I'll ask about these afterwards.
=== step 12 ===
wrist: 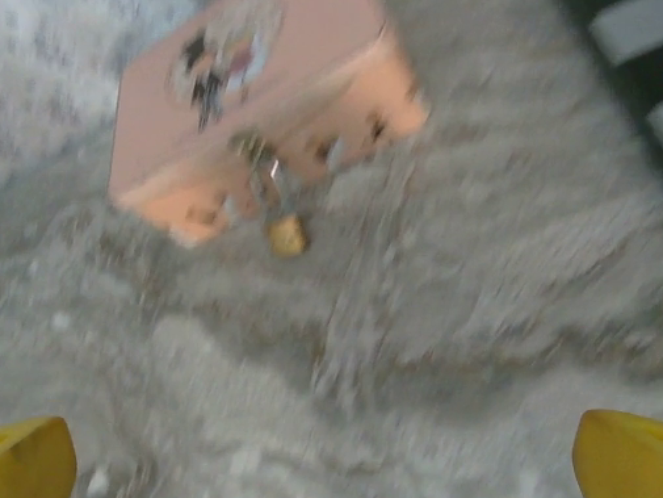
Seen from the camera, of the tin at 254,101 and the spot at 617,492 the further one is the tin at 254,101.
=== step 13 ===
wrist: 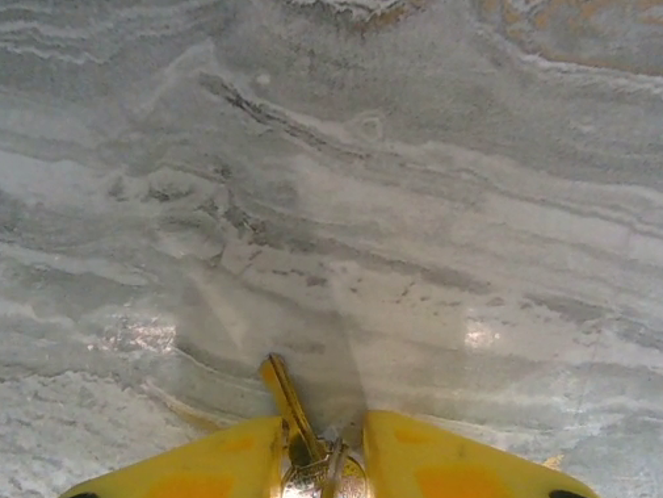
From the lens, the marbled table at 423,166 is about 0.079 meters away.
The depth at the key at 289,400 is 0.090 meters.
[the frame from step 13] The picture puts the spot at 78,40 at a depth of 0.072 meters.
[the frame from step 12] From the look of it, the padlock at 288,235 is 0.374 meters from the camera.
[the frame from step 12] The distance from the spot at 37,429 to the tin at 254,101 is 0.272 meters.
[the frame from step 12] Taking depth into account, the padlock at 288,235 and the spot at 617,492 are 0.305 meters apart.
